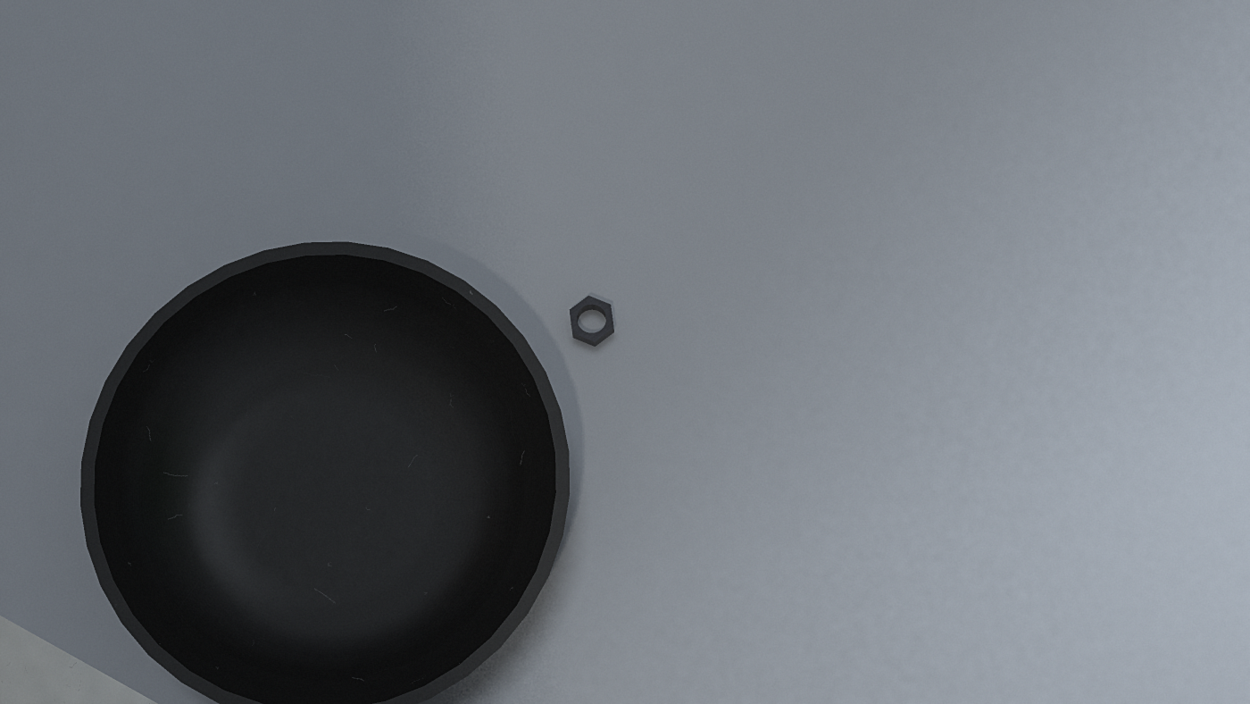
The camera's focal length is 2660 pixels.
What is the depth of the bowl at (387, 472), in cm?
57.8
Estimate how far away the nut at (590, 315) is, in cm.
63.8
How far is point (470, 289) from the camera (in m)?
0.587
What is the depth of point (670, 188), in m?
0.622
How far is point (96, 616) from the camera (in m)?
0.600
